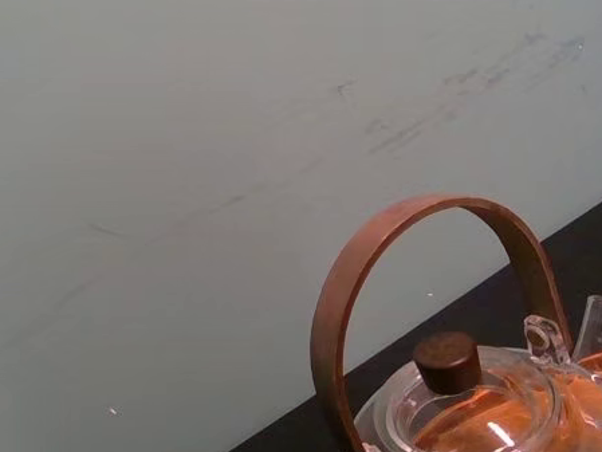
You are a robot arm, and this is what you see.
What distance is the teapot at (494, 445) from the camera at in cm? Roughly is fine. Reply in plain English.
=> Depth: 19 cm.
Can you measure the teapot at (494, 445) to the spot at pixel (34, 408) in cm? Roughly is fine. Reply in plain English.
=> roughly 35 cm
What's the z-distance of the spot at pixel (250, 411) from the camera in cm? Roughly is fine. Reply in plain English.
=> Close to 47 cm.
Give me the depth of the spot at pixel (177, 424). (in cm) Roughly is fine. Reply in plain English.
=> The spot at pixel (177, 424) sits about 45 cm away.
